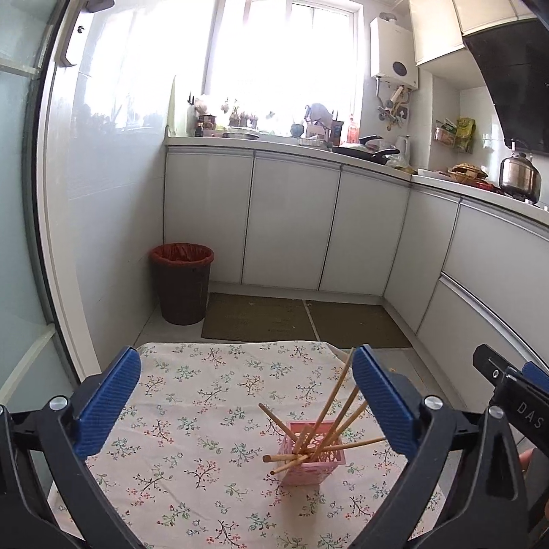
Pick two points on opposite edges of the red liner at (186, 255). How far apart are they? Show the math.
True span ≈ 27.5 cm
Edges: (149, 255), (213, 255)
Span in the image = 213 - 149 = 64 px
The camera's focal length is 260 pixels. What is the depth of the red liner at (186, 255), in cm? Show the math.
Distance = focal length * true span / span in the image = 260 * 27.5 / 64 = 111.7 cm
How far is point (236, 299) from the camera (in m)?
1.33
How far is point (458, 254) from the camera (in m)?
0.76
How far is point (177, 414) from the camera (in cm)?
41.8
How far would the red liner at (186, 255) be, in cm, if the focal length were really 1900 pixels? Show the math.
Distance = focal length * true span / span in the image = 1900 * 27.5 / 64 = 816.4 cm
